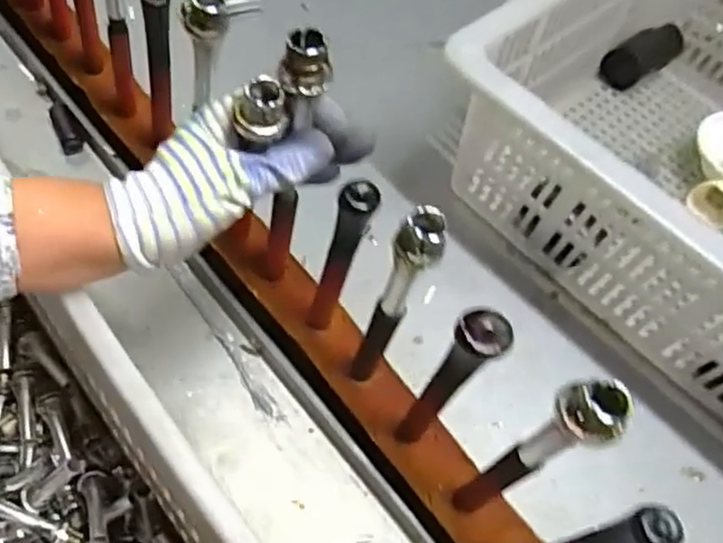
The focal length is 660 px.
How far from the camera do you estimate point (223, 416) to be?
45.3 centimetres

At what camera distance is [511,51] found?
0.565 meters

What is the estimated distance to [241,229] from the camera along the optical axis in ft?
1.705

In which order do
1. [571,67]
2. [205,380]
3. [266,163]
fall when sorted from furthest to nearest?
[571,67]
[205,380]
[266,163]

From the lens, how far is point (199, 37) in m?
0.393

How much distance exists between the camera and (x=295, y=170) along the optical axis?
0.363 metres

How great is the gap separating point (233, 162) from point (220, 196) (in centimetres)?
1.9

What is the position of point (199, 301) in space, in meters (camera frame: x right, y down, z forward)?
(-0.126, 0.023, 0.493)

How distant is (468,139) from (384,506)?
1.066 feet

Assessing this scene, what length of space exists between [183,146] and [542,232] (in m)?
0.325

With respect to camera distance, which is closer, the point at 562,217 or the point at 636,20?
the point at 562,217

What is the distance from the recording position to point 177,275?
49.6 cm

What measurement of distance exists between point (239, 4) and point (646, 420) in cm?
53.5

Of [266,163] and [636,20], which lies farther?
[636,20]

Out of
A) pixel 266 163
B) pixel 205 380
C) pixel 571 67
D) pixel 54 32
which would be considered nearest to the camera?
pixel 266 163

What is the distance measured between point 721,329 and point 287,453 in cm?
30.7

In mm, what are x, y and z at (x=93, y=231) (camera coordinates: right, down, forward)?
(-140, -21, 327)

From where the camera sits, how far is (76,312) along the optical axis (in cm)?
35.4

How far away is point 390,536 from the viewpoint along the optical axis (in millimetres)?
439

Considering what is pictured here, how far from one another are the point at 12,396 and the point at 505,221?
1.497ft

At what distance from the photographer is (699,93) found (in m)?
0.768

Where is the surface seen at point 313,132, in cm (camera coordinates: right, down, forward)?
(-2.9, -7.4, 36.9)
